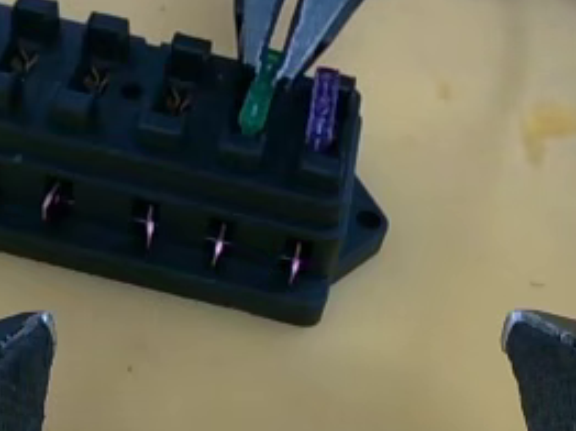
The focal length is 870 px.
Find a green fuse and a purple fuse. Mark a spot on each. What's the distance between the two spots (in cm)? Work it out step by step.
Green fuse: pixel (258, 97), depth ≈ 16.5 cm
Purple fuse: pixel (326, 78), depth ≈ 16.4 cm
Offset across the image ≈ 1.3 cm
Depth offset = 16.5 - 16.4 = 0.1 cm
Distance = sqrt(offset across the image^2 + depth offset^2) = sqrt(1.3^2 + 0.1^2) = 1.3 cm
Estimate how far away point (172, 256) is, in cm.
17.3
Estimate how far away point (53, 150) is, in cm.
16.6
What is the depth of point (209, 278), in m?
0.17
